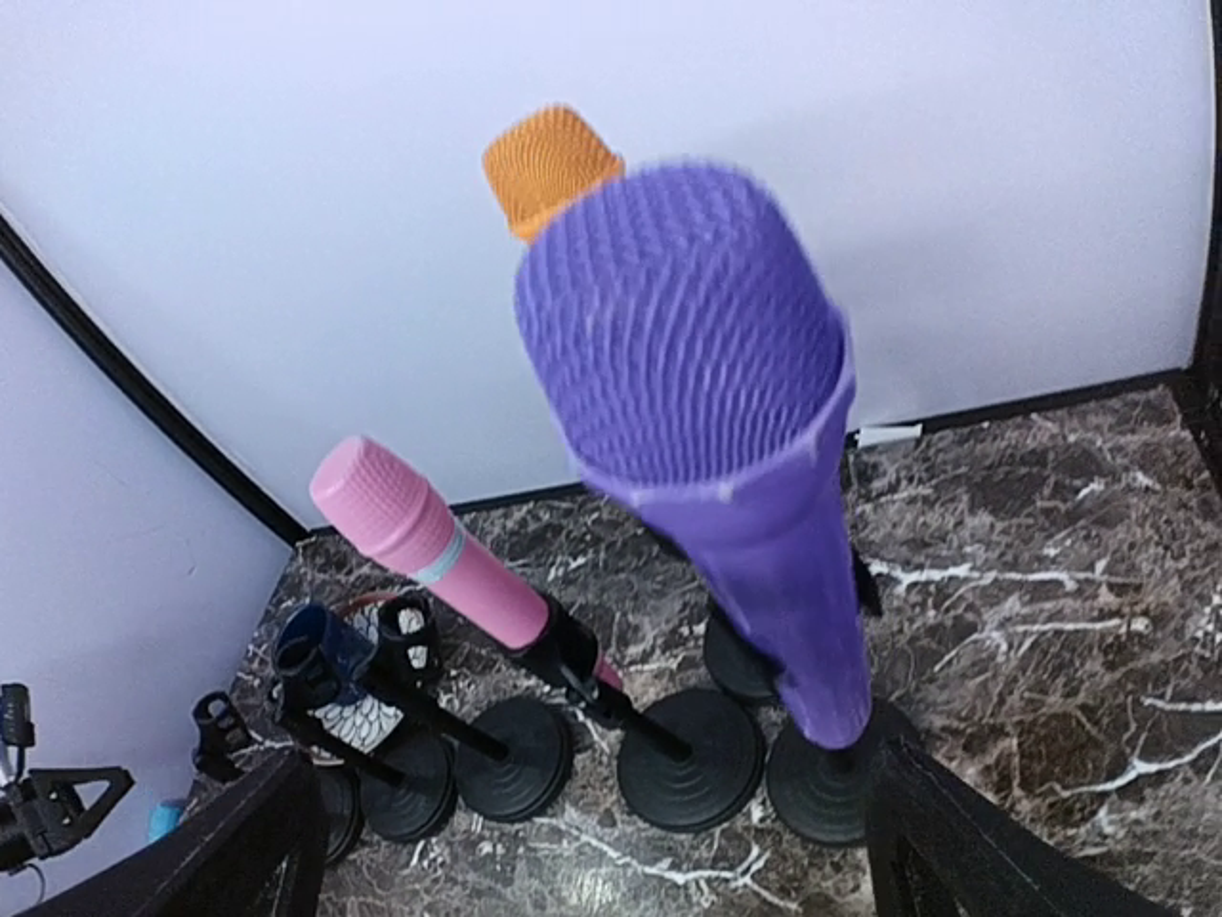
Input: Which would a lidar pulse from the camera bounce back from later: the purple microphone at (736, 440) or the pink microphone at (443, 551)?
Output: The pink microphone.
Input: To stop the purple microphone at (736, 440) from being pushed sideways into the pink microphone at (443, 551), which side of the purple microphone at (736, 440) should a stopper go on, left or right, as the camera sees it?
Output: Left.
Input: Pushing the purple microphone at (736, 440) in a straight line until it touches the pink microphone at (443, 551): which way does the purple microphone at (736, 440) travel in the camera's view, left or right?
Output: Left.
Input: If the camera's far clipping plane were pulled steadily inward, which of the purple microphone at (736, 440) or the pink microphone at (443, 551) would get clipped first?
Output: The pink microphone.
